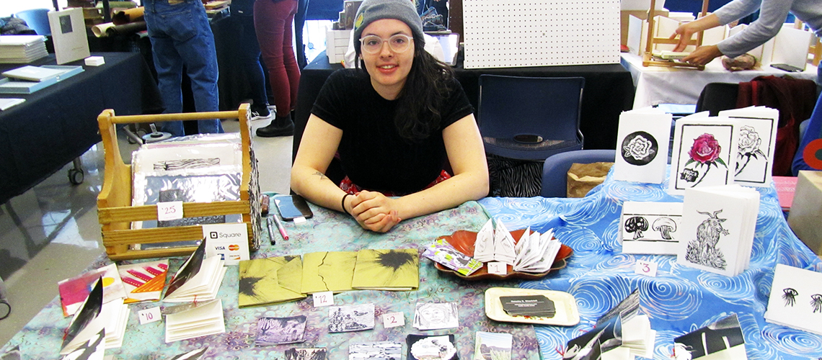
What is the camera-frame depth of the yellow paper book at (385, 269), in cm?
125.4
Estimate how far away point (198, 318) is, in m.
1.10
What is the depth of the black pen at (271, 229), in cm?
141.9
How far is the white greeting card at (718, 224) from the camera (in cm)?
119.6
